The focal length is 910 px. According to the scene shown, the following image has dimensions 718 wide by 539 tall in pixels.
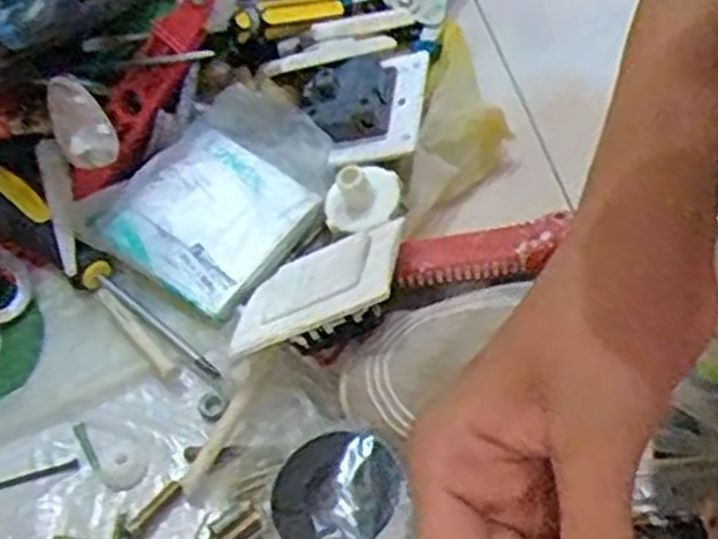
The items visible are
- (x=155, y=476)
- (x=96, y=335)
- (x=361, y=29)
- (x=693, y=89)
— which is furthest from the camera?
(x=361, y=29)

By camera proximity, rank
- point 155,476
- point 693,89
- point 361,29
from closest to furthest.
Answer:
point 693,89 < point 155,476 < point 361,29

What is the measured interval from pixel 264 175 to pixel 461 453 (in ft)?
0.990

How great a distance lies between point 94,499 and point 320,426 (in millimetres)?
116

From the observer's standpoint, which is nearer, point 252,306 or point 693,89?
point 693,89

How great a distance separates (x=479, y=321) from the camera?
1.369 ft

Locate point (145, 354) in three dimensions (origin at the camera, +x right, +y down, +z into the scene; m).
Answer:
(-0.111, 0.044, 0.475)

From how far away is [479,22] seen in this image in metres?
0.593

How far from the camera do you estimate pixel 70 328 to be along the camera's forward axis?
1.616 ft

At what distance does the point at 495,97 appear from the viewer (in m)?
0.509

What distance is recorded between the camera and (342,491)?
381mm

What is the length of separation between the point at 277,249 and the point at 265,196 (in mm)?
33

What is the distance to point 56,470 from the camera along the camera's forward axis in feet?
1.474

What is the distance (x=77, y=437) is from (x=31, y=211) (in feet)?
0.462

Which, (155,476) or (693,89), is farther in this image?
(155,476)

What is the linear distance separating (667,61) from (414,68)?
293mm

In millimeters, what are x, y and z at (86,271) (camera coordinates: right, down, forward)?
(-147, 1, 496)

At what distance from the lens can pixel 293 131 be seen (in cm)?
51.1

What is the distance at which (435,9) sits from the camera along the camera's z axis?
0.596m

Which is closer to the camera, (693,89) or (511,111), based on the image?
(693,89)

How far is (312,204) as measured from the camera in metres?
0.499

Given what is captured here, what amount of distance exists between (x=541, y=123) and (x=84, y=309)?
10.99 inches

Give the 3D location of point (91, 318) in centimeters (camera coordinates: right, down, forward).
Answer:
(-14.4, 2.6, 49.4)
